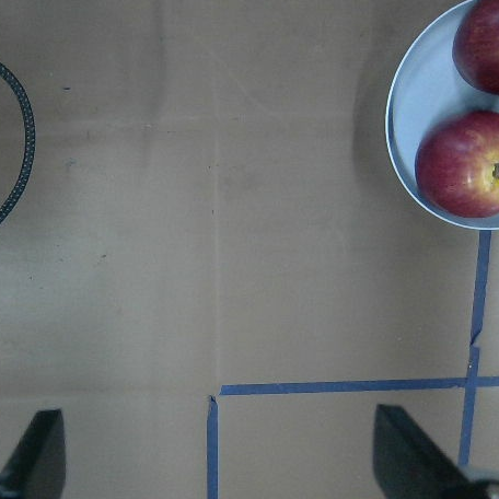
Q1. Give me the side offset to the plate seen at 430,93, measured from the fingertips. Answer in a sentence.
A1. The side-to-side move that centers the gripper on the plate is 18.9 cm to the right.

Q2. How much lateral travel brings the tool tip in line with the apple seen at 472,159? Answer in a sentence.
A2. The off-center distance of the apple seen at 472,159 from the gripper centerline is 19.4 cm to the right.

Q3. In the image seen by the wrist camera, must the arm shift upward or downward to aim at the plate? Answer in a sentence.
A3. In the wrist camera frame, the gripper points at the plate by going up.

